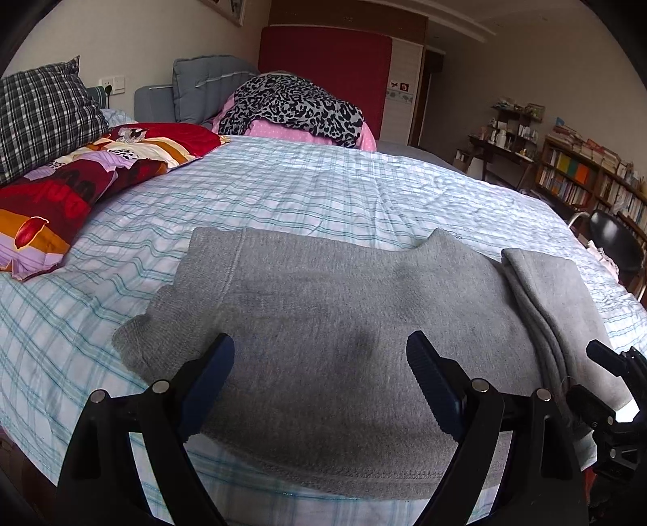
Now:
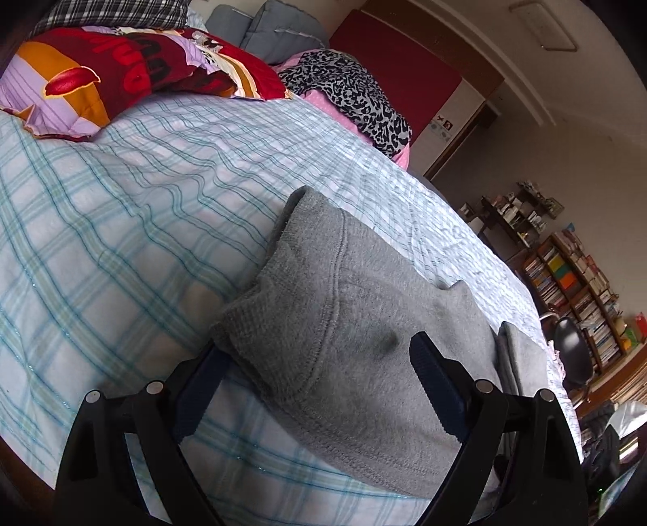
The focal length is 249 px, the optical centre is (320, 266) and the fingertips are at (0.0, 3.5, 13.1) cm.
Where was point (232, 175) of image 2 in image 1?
[168, 242]
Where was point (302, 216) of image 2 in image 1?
[188, 256]
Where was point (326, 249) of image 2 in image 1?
[214, 272]
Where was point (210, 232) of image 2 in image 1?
[144, 296]
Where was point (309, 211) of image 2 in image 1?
[195, 249]
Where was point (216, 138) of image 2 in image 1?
[152, 217]
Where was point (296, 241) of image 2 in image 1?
[180, 279]
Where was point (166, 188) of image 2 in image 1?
[109, 279]
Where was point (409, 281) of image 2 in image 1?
[349, 260]
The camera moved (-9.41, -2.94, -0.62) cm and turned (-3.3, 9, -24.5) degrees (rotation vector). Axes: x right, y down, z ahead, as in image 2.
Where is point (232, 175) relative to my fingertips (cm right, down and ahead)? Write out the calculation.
In image 1: (168, 242)
Lens distortion: too large to triangulate
Estimated depth ≈ 21.5 cm
Right of the camera ≈ -8.3 cm
Down from the camera ≈ -8.7 cm
From the fingertips = (right, down, depth) - fingertips = (-8.3, -8.7, 21.5) - (0.0, 3.5, 13.1) = (-8.3, -12.2, 8.4) cm
Would the fingertips close on that exact spot? no
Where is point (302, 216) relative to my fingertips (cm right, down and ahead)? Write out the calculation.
In image 1: (188, 256)
Lens distortion: too large to triangulate
Estimated depth ≈ 15.1 cm
Right of the camera = (x - centre x) × depth / focal length = (302 - 320) × 15.1 / 249 = -1.1 cm
Down from the camera = (y - centre y) × depth / focal length = (216 - 266) × 15.1 / 249 = -3.0 cm
From the fingertips = (right, down, depth) - fingertips = (-1.1, -3.0, 15.1) - (0.0, 3.5, 13.1) = (-1.1, -6.5, 2.0) cm
Would the fingertips close on that exact spot? no
